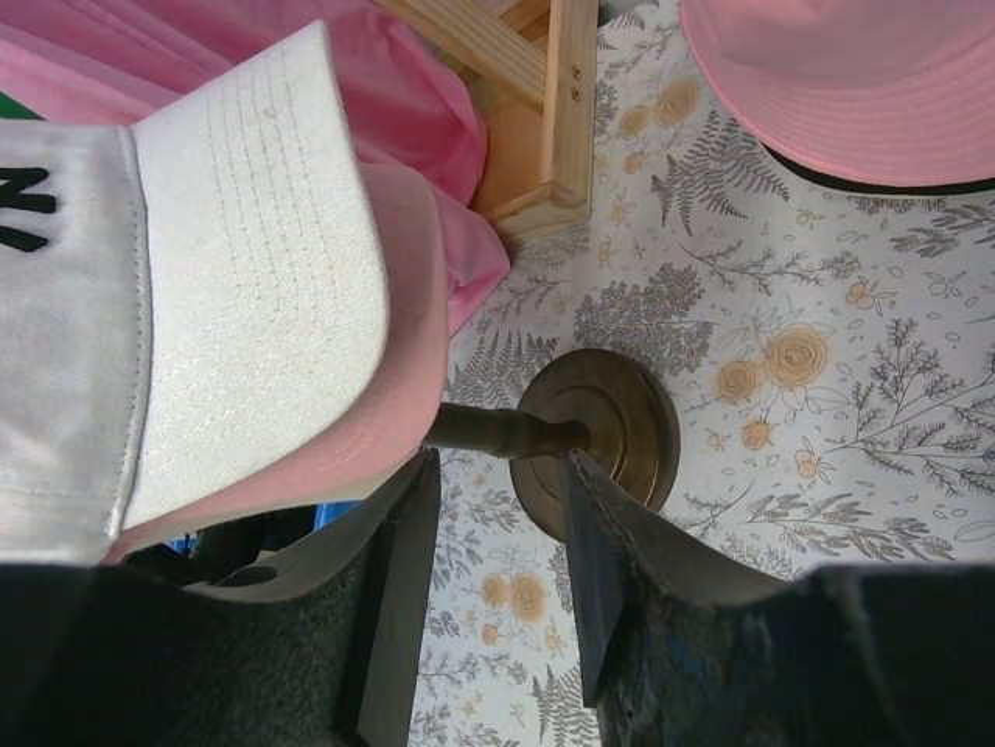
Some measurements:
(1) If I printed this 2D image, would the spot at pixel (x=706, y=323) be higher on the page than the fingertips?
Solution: yes
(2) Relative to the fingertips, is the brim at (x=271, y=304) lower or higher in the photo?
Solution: higher
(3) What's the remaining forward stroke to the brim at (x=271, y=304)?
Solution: ~50 mm
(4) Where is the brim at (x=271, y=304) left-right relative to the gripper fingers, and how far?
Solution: left: 68 mm
